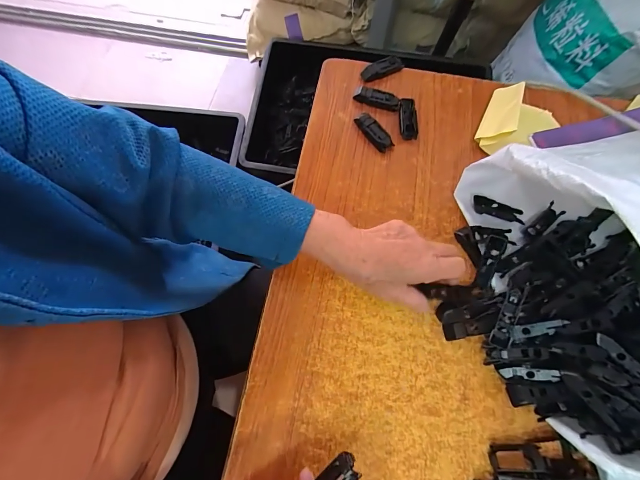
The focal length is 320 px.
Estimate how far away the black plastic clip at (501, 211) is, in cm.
40.3
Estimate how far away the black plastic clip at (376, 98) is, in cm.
46.7
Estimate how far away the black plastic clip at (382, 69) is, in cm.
48.4
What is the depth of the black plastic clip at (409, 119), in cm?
45.3
